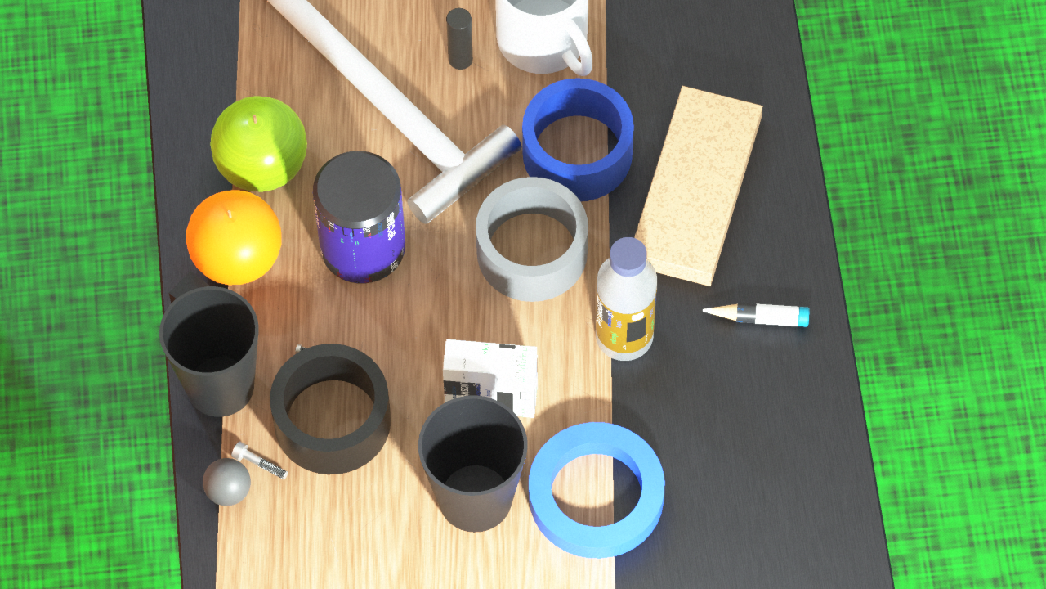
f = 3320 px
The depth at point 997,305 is 3.54 metres.
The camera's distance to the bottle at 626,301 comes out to 2.73 metres.
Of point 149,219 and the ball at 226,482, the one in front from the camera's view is the ball at 226,482.
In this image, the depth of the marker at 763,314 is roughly 2.83 metres.
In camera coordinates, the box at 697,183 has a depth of 2.88 metres.
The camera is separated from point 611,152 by 2.87 metres.
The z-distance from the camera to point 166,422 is 3.49 metres.
